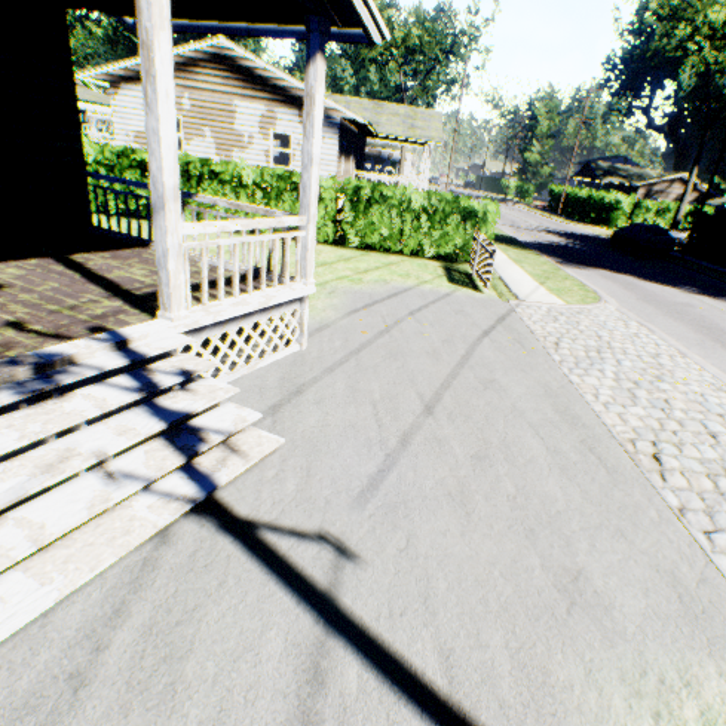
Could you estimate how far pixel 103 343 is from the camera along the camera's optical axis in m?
4.68

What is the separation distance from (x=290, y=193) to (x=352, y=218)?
216 cm

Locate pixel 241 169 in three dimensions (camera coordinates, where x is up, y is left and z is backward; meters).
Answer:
(6.24, 3.87, -16.10)

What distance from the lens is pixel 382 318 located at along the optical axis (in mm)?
9990

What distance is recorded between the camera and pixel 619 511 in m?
4.71

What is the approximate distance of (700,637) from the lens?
11.0ft

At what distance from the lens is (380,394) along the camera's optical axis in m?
6.71

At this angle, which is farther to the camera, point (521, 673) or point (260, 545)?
point (260, 545)

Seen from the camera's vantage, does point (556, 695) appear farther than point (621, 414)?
No

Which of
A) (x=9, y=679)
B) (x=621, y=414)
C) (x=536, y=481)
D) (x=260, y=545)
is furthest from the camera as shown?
(x=621, y=414)

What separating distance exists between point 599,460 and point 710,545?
4.86 feet

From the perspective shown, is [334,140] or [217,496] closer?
[217,496]

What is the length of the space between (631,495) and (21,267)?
27.3 ft

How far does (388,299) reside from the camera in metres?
11.5

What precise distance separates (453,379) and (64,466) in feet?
17.2

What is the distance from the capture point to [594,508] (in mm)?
4723

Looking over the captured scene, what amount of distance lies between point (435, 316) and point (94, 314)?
6.77 m

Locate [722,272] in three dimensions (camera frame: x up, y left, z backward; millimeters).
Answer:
(4727, -18819, -23520)

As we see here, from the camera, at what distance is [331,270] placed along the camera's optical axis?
13.5 metres

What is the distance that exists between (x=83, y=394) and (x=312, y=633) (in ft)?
9.34

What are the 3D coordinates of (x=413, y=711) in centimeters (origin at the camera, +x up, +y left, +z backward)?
(-211, -31, -278)

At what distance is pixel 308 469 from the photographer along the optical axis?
493 centimetres

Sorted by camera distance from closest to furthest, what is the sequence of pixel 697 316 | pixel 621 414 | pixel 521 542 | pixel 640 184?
pixel 521 542, pixel 621 414, pixel 697 316, pixel 640 184
